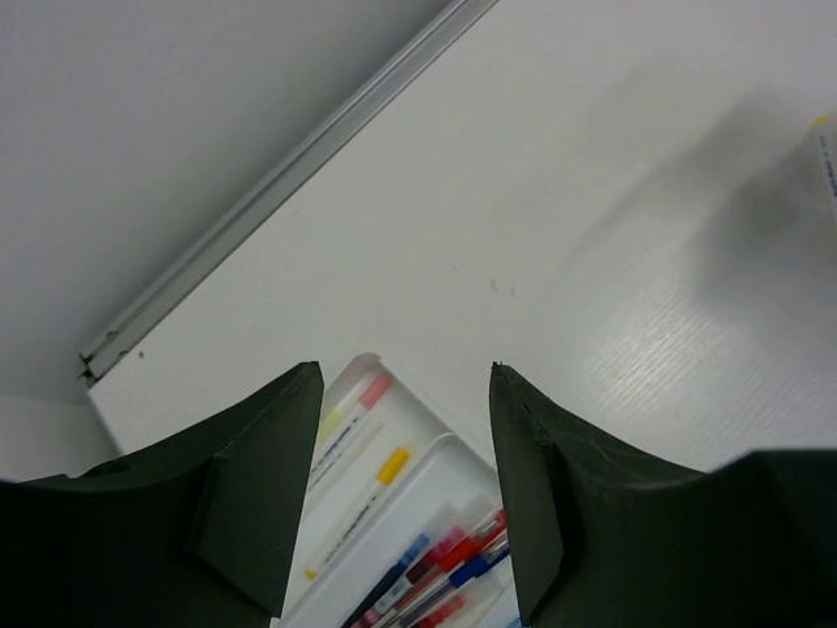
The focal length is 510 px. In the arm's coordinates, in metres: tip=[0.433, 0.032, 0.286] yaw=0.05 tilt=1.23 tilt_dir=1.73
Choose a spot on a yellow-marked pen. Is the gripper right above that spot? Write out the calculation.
Yellow-marked pen: at (356, 514)
Spot straight below the gripper: (515, 452)
Error right in the picture ≈ -0.126 m
Error up in the picture ≈ -0.045 m
Picture right, in the arm's axes = (cos(yaw), sin(yaw)) = (cos(0.05), sin(0.05)) = (0.999, 0.050)
Picture up, in the arm's axes = (-sin(yaw), cos(yaw)) = (-0.050, 0.999)
Move = error right * picture right + error up * picture up = -0.126 * (0.999, 0.050) + (-0.045) * (-0.050, 0.999) = (-0.124, -0.051) m
Target = tip + move = (0.433, 0.032) + (-0.124, -0.051) = (0.309, -0.019) m
Distance to move = sqrt((-0.124)^2 + (-0.051)^2) = 0.134 m
Lined up (within 0.02 m)? 0.134 >= 0.02, so no
